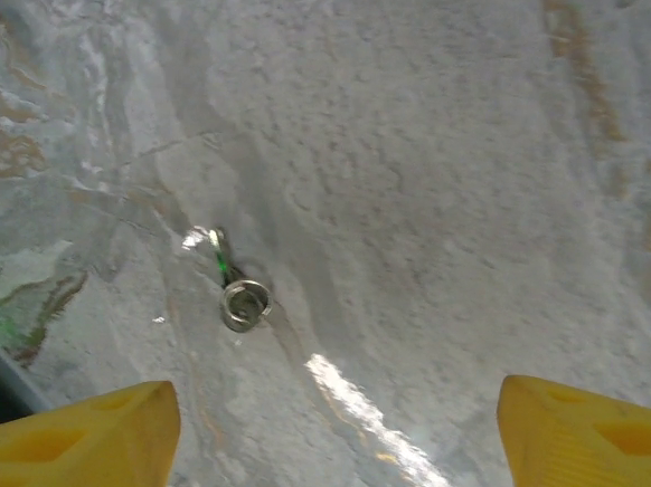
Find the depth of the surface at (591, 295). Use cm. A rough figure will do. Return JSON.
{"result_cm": 13}
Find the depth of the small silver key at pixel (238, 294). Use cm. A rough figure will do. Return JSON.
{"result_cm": 14}
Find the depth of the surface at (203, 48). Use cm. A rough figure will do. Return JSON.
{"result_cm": 13}
